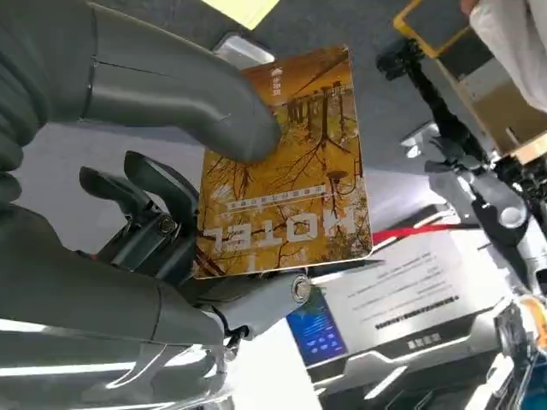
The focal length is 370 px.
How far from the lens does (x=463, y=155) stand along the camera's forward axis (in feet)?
5.217

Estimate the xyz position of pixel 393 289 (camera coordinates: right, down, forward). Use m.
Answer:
(2.414, 1.711, 7.395)

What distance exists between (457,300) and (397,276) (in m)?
1.148

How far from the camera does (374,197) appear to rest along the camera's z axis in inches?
194.93

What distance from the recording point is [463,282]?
261.34 inches

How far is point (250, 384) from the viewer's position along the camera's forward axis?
2.962 m

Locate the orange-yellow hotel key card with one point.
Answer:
(285, 166)

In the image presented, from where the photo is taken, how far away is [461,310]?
6638mm

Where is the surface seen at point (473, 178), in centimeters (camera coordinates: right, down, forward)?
(83.5, -10.9, 153.6)

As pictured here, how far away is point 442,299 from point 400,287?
0.796 m

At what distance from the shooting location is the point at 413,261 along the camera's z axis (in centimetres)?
717.7

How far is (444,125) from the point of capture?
5.872 feet

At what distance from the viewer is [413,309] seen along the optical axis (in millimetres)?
7162
